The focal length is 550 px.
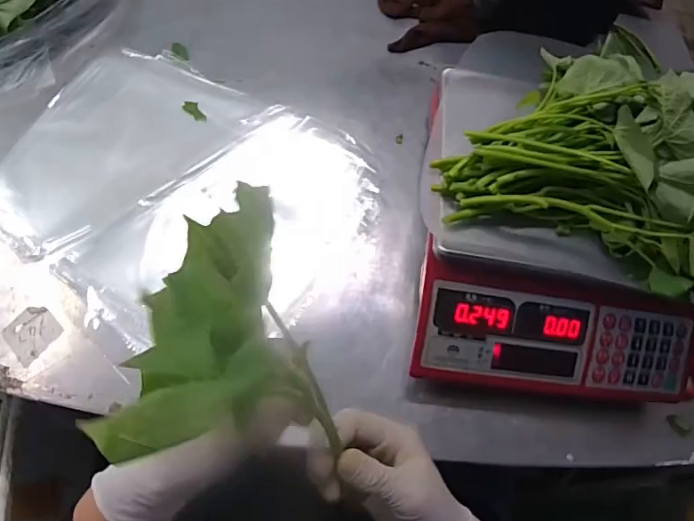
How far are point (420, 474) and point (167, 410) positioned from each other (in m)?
0.18

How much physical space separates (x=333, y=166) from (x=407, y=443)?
0.35m

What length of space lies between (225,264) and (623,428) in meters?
0.47

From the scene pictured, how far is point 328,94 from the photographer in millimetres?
647

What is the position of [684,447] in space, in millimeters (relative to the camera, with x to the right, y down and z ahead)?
(380, 201, 497)

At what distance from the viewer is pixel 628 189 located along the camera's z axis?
425 millimetres

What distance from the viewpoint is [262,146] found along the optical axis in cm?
60.0

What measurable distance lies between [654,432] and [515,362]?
0.20m

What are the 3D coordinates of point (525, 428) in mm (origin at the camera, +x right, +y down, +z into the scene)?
(179, 163, 502)

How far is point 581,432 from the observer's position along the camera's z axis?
502 mm

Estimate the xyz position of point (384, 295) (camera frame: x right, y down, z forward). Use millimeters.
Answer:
(39, 35, 558)

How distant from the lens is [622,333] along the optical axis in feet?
1.56

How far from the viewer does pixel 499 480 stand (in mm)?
742

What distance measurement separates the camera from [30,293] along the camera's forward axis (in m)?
0.52

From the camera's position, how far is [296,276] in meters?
0.55

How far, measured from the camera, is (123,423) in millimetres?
201

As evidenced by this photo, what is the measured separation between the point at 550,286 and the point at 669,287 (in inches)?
4.42
